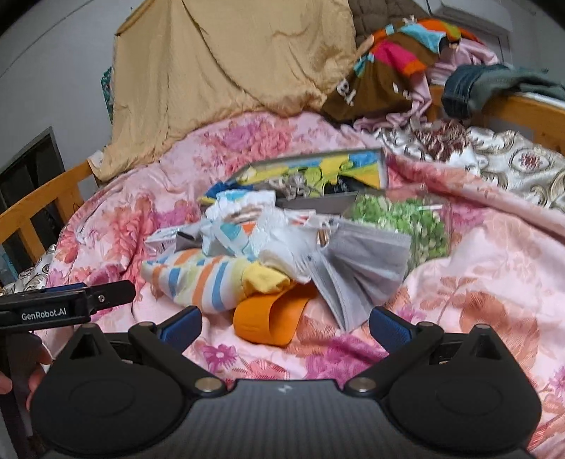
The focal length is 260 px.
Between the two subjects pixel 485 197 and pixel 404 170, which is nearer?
pixel 485 197

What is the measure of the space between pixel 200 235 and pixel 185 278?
81 mm

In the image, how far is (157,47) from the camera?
0.912 m

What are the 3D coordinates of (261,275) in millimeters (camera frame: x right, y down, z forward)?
(-22, 27, 229)

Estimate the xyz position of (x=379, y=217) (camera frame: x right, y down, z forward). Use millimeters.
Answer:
(117, -35, 313)

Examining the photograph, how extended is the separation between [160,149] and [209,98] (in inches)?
11.02

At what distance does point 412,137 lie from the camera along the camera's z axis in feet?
1.711

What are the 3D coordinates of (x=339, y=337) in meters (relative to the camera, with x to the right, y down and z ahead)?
(0.046, 0.081, 0.216)

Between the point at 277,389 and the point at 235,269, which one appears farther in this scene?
the point at 235,269

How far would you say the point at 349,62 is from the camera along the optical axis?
75.7cm

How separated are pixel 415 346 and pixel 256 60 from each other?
1220 millimetres

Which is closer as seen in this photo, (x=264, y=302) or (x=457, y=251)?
(x=264, y=302)

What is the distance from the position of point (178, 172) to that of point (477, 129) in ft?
2.645

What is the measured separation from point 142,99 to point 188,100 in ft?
1.064

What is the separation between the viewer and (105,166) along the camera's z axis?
746 mm

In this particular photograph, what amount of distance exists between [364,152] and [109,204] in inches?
23.50

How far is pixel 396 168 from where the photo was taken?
19.42 inches

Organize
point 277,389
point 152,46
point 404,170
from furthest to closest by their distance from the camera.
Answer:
point 152,46
point 404,170
point 277,389

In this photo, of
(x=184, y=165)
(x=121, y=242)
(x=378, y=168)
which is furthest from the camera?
(x=184, y=165)

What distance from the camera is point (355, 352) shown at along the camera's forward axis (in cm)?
20.6

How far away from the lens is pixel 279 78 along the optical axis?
0.924m

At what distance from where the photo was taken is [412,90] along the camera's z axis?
581 mm

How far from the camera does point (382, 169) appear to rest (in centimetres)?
52.3
